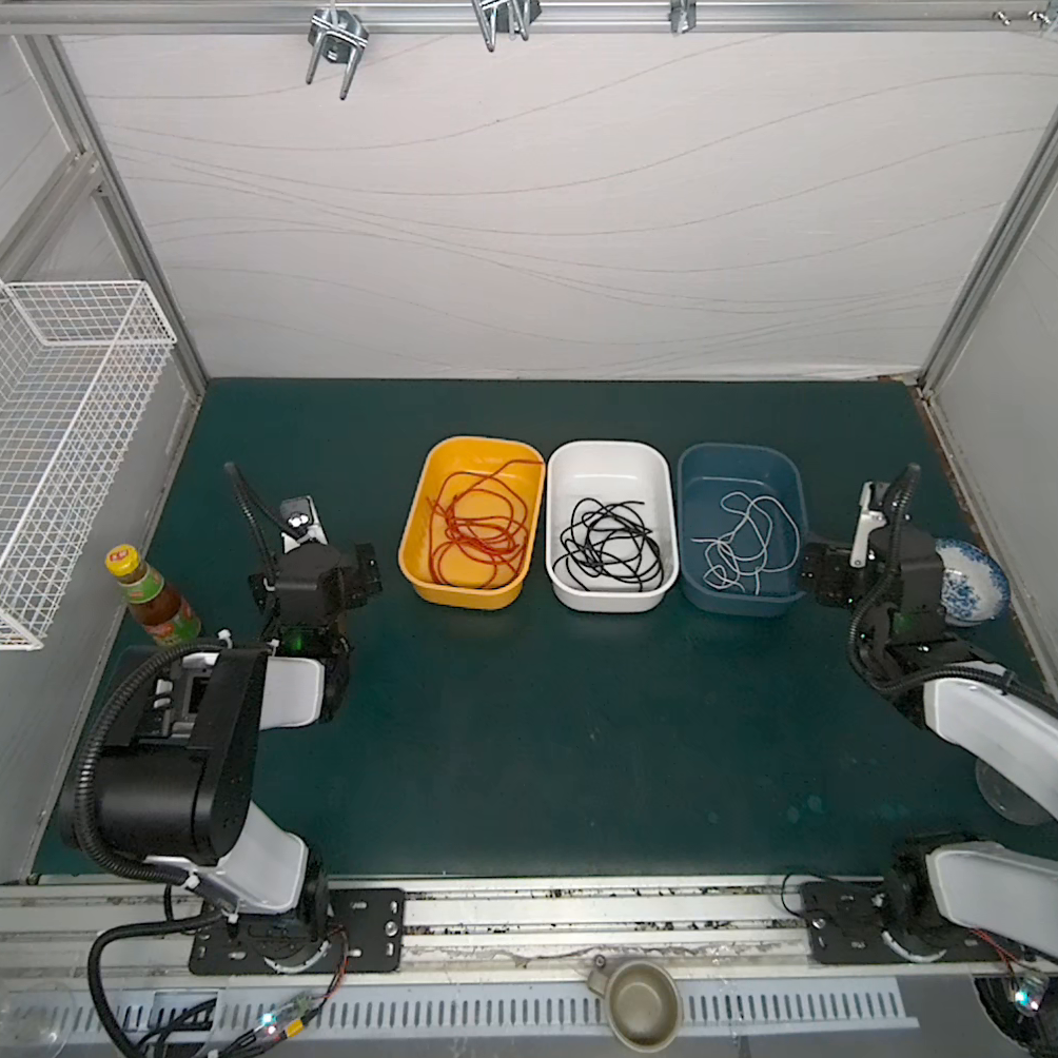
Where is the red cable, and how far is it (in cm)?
(482, 528), 105.6 cm
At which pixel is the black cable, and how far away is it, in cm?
(604, 540), 102.4 cm
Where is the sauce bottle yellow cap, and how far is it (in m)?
(158, 609), 0.856 m
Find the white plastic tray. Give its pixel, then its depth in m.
(612, 505), 1.067 m
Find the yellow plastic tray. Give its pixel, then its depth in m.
(470, 521), 1.057 m
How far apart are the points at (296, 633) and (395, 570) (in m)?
0.215
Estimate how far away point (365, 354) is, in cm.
122.3
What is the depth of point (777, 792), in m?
0.840
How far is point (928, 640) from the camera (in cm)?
69.8
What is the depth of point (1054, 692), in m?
0.930
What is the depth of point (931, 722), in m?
0.631
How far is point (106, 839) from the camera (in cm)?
44.5
